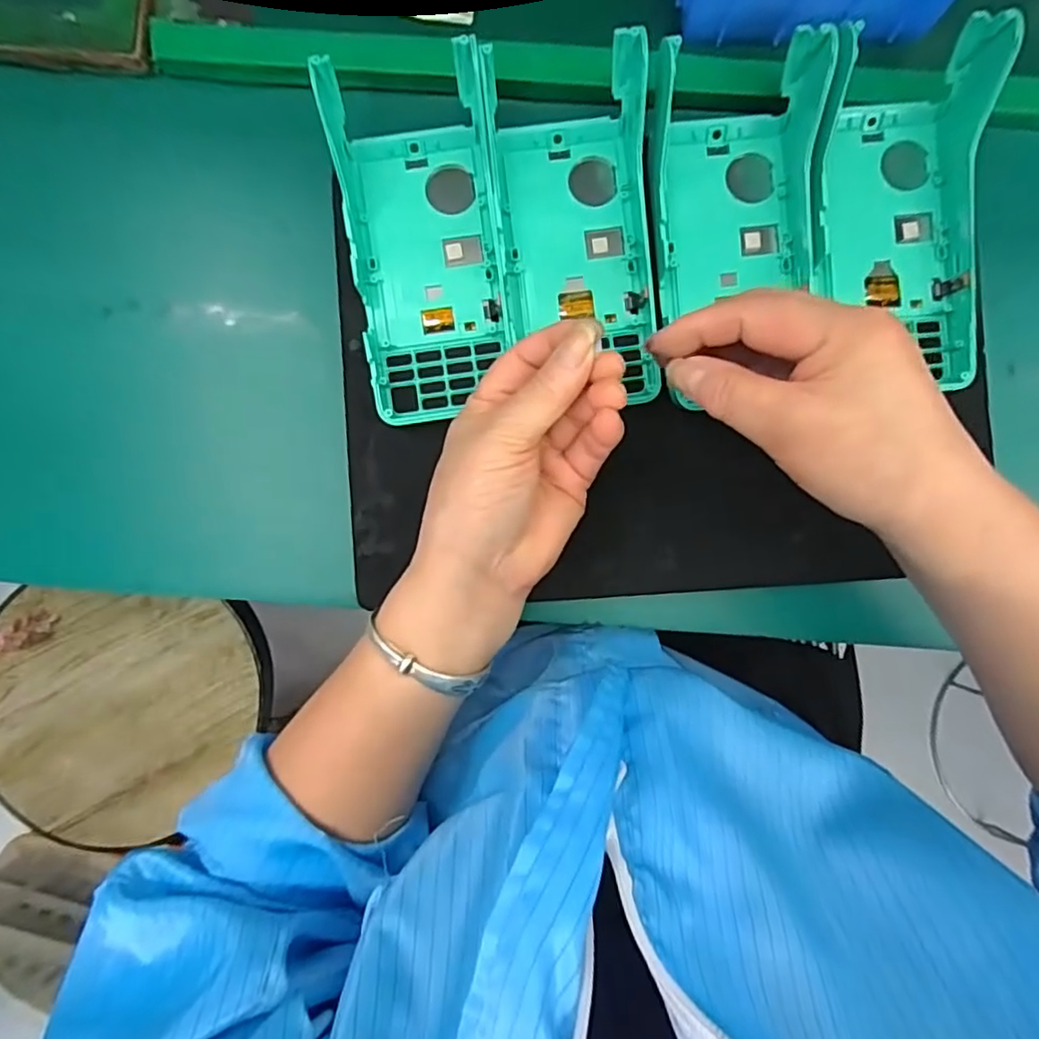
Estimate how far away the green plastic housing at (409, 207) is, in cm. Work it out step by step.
Opposite edges: (334, 70), (383, 422)
True size ≈ 18.0 cm
Size in the image = sqrt((383 - 334)^2 + (422 - 70)^2) = 355 px
Focal length ≈ 620 px
Distance = focal length * true size / size in the image = 620 * 18.0 / 355 = 31.4 cm
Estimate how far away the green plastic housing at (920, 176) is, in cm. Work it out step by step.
Opposite edges: (1005, 9), (949, 392)
True size ≈ 19.1 cm
Size in the image = sqrt((1005 - 949)^2 + (392 - 9)^2) = 387 px
Distance = focal length * true size / size in the image = 620 * 19.1 / 387 = 30.6 cm
